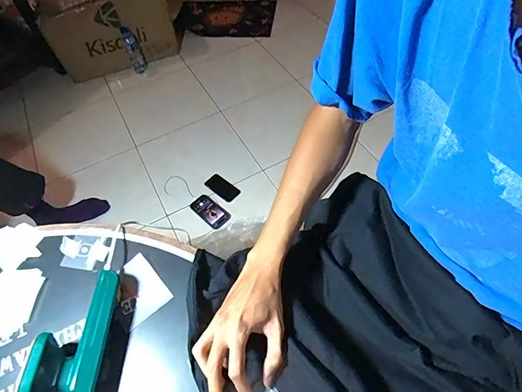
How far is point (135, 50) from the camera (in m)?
1.672
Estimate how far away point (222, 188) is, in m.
1.317
